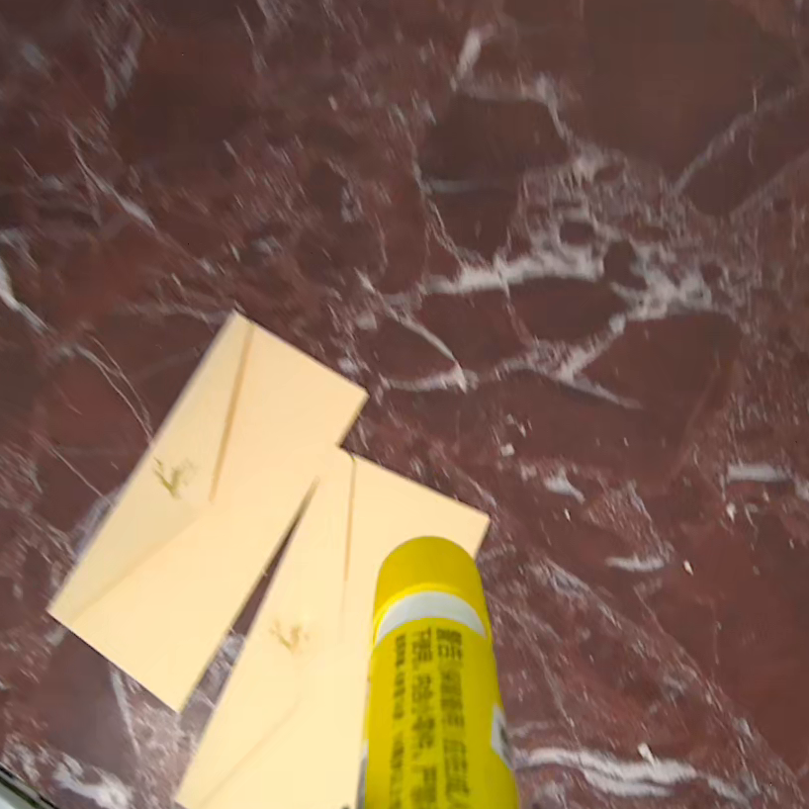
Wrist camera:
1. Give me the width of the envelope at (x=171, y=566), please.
approximately 11.0 cm
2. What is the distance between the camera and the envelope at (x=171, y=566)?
approximately 42.9 cm
